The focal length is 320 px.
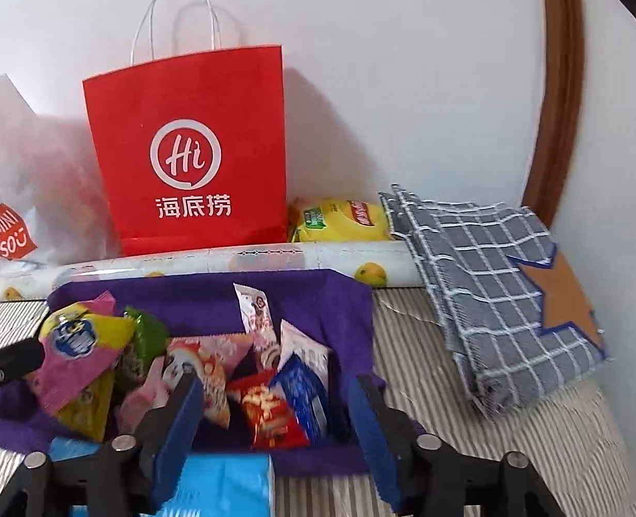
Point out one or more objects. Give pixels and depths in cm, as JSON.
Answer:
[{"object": "checked cloth", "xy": [489, 291], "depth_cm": 33.8}, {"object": "yellow pack", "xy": [339, 221], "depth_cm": 43.2}, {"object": "blue pack", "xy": [219, 509], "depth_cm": 12.3}]

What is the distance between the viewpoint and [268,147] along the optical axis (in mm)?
329

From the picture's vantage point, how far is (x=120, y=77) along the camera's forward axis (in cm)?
25.8

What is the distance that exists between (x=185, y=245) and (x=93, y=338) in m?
0.209

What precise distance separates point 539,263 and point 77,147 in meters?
0.703

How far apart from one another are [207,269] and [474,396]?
1.003ft

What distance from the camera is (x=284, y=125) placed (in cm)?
31.6

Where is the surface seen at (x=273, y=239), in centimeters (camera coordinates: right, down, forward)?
(-5.5, -2.4, 39.4)

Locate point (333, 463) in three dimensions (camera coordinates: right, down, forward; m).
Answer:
(0.014, 0.134, 0.182)

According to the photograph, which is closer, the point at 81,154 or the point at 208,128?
the point at 208,128

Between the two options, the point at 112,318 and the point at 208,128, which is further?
the point at 208,128

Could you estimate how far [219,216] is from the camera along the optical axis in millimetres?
369

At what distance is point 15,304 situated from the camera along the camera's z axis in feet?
1.018

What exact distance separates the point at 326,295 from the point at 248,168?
16.3 centimetres

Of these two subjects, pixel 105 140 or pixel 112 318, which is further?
pixel 105 140

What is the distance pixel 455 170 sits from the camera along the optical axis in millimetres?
493

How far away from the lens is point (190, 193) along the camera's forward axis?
350 millimetres

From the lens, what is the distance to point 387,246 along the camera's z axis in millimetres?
388
